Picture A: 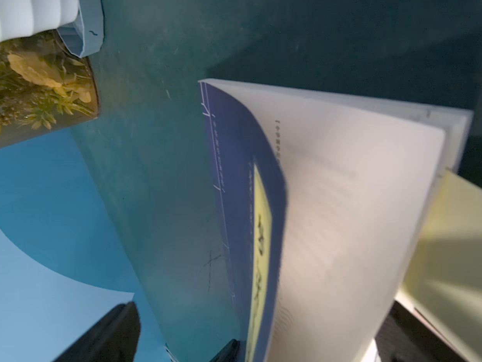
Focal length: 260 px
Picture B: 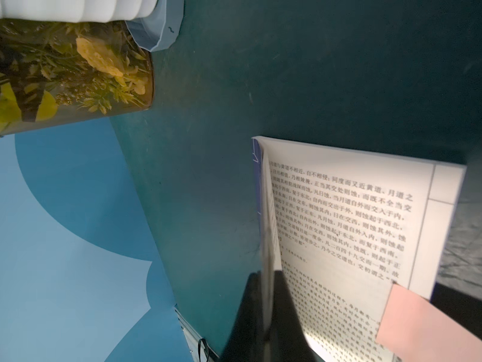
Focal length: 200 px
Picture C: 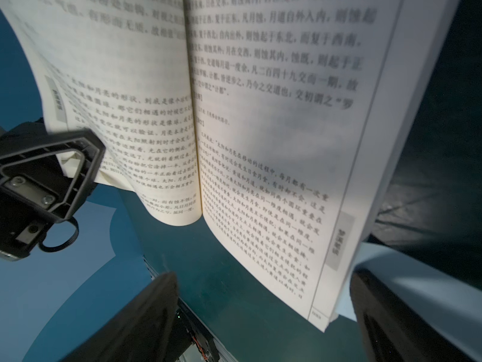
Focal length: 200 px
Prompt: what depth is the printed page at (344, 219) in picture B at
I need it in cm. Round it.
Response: 13 cm.

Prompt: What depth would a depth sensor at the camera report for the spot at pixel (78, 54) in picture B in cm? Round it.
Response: Looks like 25 cm.

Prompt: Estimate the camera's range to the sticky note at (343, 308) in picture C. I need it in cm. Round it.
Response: The camera is 10 cm from the sticky note at (343, 308) in picture C.

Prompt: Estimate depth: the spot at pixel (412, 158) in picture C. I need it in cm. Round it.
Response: Somewhere near 6 cm.

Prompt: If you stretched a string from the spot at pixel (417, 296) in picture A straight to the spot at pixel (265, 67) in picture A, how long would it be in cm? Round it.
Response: 11 cm

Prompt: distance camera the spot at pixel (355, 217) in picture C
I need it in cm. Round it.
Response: I'd say 8 cm.

